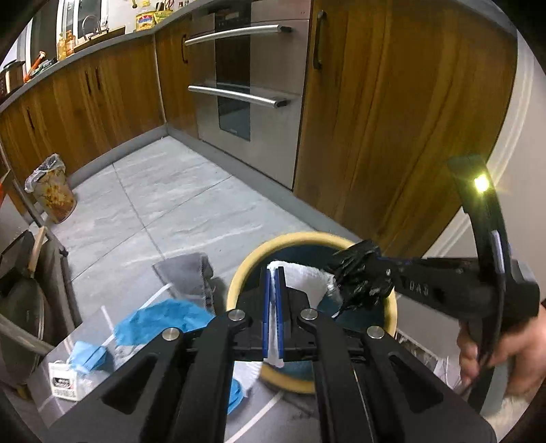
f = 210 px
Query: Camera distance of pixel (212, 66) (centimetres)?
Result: Approximately 59.2 cm.
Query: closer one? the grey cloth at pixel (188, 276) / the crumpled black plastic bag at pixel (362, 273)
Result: The crumpled black plastic bag.
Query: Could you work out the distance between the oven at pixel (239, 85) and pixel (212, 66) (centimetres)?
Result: Approximately 17.3 cm.
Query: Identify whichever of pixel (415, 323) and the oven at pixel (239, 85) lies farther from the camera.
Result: The oven at pixel (239, 85).
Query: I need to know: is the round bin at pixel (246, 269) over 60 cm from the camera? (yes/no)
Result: No.
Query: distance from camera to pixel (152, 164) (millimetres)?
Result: Approximately 1006 mm.
